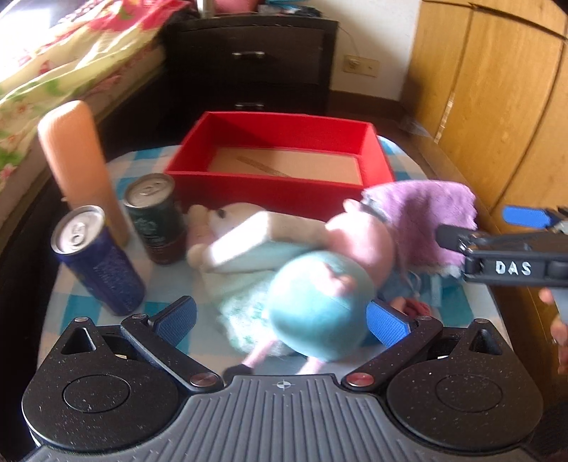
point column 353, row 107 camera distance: 118.9 cm.
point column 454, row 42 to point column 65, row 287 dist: 123.4 cm.
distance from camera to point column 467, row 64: 58.1 cm.
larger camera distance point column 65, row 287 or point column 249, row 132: Point column 249, row 132.
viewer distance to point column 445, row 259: 24.6 cm.
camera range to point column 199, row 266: 25.2 cm.
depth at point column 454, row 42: 60.0 cm.
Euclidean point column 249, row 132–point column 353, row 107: 98.6 cm.
